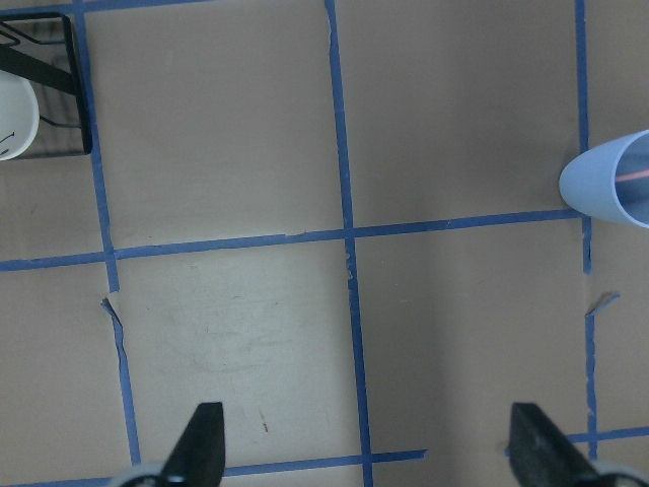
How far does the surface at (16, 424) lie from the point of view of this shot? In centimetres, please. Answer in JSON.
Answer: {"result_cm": 49.0}
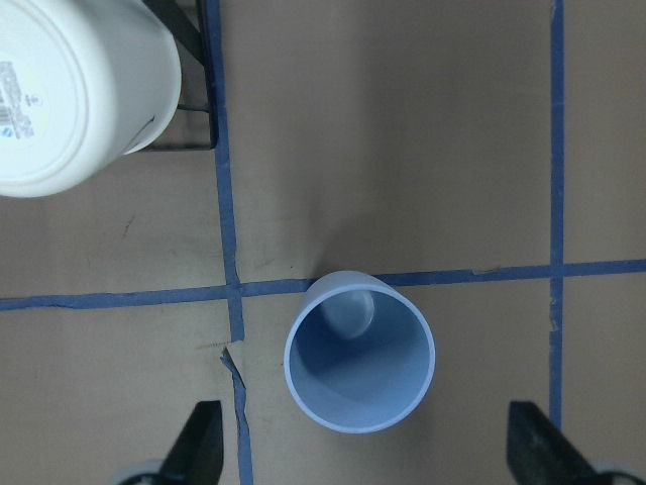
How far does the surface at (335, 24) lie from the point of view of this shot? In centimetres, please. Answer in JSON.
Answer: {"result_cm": 32.3}
